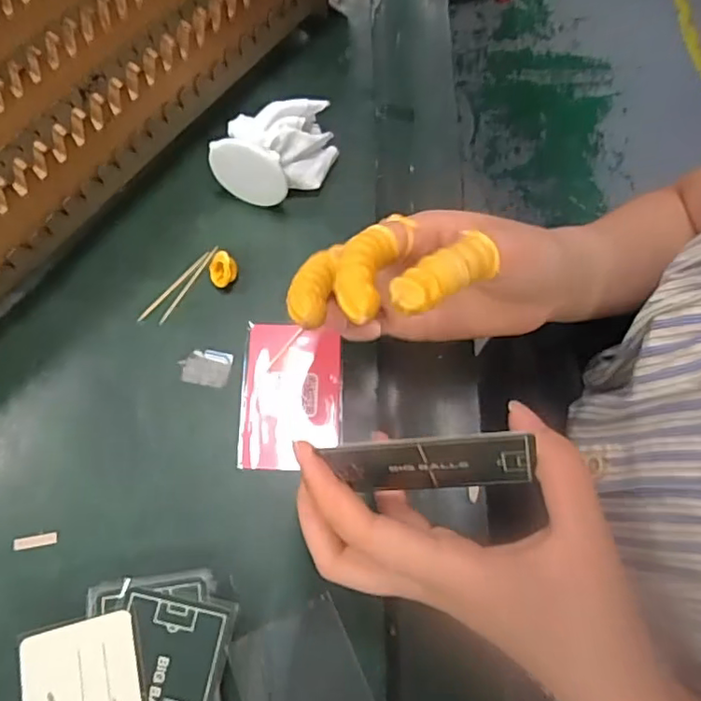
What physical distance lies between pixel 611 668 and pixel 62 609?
0.250 metres

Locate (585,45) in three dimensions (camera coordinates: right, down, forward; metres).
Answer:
(0.574, -0.753, 1.483)

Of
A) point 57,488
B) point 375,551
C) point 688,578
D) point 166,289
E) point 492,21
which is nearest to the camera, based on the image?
point 375,551

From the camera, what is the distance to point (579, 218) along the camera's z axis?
1.255 m

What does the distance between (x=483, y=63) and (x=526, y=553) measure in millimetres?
1458

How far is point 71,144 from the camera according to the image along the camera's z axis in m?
0.319

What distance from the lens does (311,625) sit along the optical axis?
0.305 metres

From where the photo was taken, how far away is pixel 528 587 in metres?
0.227

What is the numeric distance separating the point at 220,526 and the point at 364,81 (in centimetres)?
32.4

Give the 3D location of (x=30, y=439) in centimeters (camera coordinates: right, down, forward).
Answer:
(-18.0, 4.9, 32.9)

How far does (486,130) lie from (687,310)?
1.190 metres

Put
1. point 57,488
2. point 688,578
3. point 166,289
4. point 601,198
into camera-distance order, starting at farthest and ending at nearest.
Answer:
point 601,198 > point 166,289 > point 57,488 > point 688,578

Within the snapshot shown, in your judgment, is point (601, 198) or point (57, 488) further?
point (601, 198)

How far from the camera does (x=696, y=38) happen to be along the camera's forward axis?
4.925 ft

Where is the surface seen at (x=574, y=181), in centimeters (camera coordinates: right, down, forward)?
(47.8, -36.6, 130.8)

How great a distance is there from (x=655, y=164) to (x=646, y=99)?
201 millimetres

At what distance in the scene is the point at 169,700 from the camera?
27.5 cm

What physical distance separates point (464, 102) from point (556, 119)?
8.59 inches

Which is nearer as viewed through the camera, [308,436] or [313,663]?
[313,663]

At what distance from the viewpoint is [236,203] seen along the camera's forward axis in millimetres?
393

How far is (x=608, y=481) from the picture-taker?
12.94 inches

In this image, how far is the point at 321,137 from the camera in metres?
0.386

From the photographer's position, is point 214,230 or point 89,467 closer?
point 89,467
